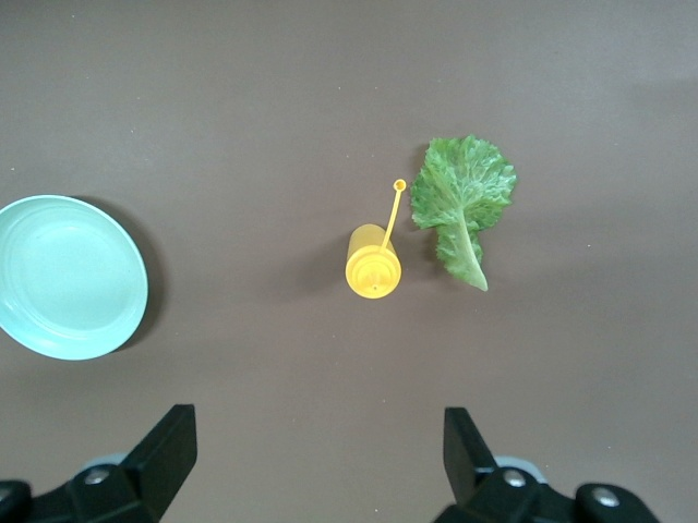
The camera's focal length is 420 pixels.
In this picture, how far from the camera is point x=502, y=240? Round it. about 50 cm
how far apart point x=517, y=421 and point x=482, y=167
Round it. about 33 cm
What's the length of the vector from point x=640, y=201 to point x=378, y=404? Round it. about 40 cm
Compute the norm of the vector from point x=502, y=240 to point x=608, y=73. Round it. about 21 cm
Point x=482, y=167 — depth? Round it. about 47 cm
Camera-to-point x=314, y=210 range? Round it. about 49 cm
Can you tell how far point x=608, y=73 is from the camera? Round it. about 45 cm
